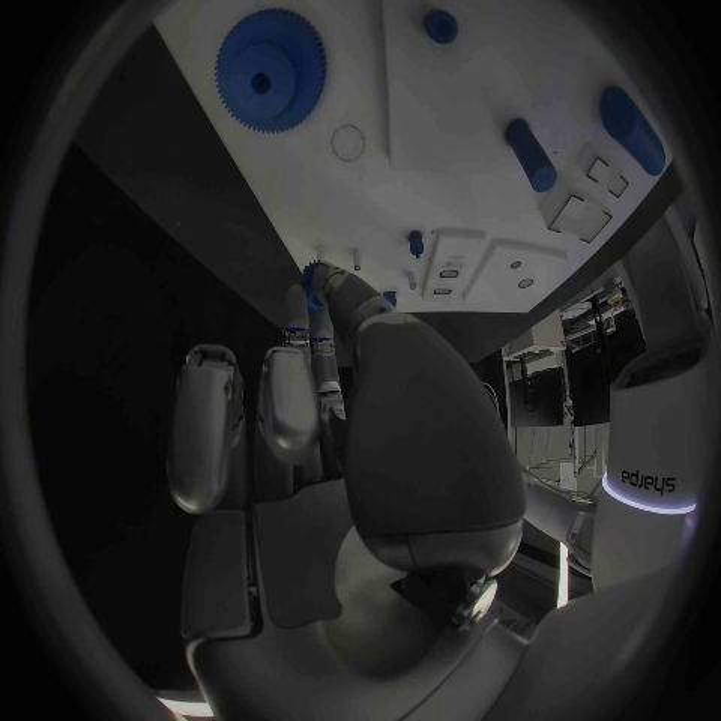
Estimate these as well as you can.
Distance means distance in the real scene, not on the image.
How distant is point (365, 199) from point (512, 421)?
The distance of point (512, 421) from point (365, 199) is about 188.7cm.
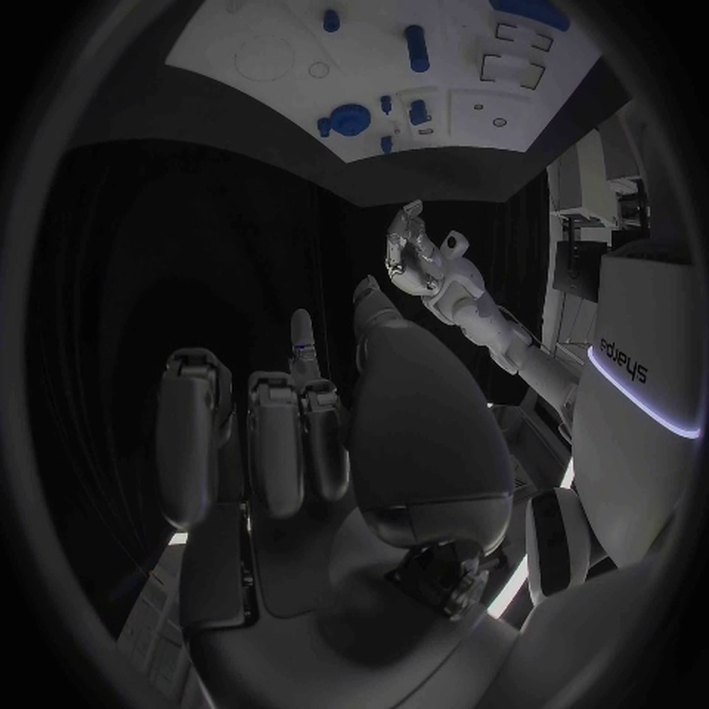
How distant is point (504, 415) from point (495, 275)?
The distance of point (495, 275) from point (504, 415) is about 196.0cm.
